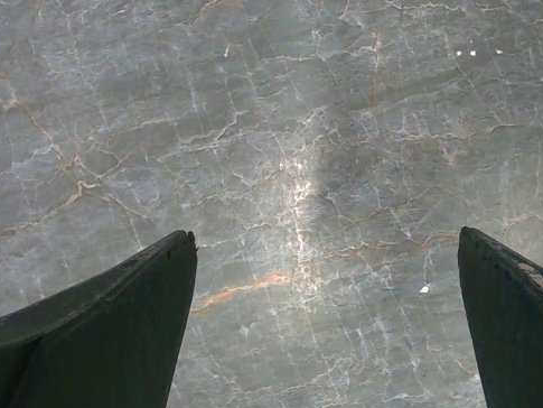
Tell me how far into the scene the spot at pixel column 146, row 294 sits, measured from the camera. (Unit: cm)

approximately 11.3 cm

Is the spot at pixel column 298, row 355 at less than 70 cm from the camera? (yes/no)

yes

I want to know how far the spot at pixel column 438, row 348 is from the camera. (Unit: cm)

approximately 27.0 cm

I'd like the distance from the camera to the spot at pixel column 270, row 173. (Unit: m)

approximately 0.279 m

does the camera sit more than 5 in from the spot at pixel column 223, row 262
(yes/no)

yes

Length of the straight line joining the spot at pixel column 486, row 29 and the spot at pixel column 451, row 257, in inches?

approximately 4.9 in

